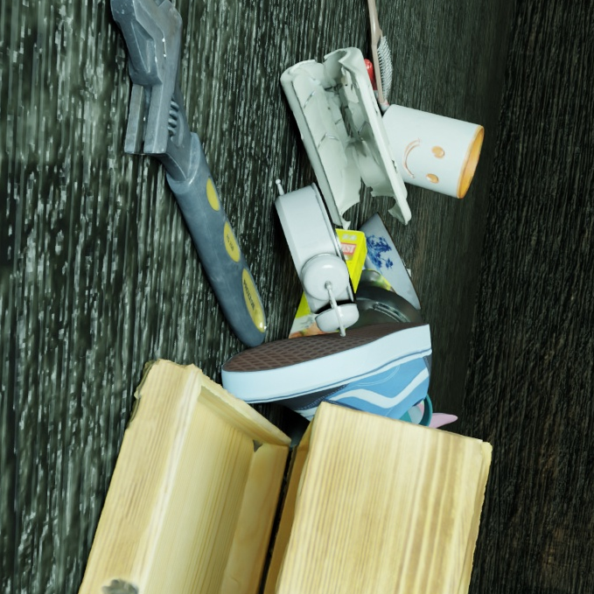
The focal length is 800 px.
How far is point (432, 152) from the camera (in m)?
0.858
